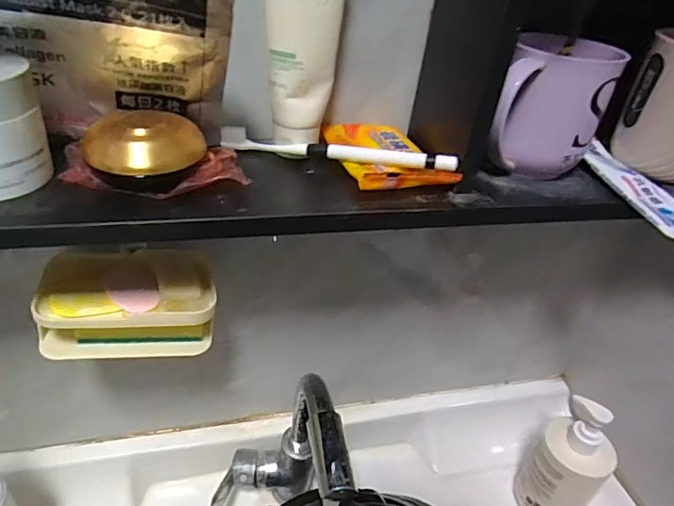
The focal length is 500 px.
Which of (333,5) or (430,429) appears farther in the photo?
(430,429)

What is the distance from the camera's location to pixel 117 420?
0.58 m

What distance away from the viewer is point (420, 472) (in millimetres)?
684

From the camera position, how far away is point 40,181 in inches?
12.52

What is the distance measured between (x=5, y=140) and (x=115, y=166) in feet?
0.21

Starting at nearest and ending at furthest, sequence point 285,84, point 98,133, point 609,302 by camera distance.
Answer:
1. point 98,133
2. point 285,84
3. point 609,302

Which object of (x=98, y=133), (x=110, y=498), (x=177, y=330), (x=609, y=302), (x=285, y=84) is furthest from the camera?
(x=609, y=302)

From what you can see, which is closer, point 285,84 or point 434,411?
point 285,84

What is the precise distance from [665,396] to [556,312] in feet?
0.52

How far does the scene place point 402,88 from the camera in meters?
0.42

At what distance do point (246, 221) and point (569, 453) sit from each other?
1.541 feet

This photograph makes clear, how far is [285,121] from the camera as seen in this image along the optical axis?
381mm

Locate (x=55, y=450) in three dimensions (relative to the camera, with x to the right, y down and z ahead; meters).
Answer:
(-0.331, 0.232, 0.572)

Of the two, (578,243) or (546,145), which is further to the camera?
(578,243)

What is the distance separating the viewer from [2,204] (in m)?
0.30

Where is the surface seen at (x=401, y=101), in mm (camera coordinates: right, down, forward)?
(54, -129, 429)

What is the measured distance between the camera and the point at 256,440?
620mm

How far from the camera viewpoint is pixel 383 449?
0.68 m

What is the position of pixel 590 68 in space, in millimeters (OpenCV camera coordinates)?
(173, -126, 353)

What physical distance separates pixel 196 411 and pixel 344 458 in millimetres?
287

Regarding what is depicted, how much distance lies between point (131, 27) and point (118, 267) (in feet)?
0.64

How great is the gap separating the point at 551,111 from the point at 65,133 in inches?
14.04

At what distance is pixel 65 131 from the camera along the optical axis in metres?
0.36
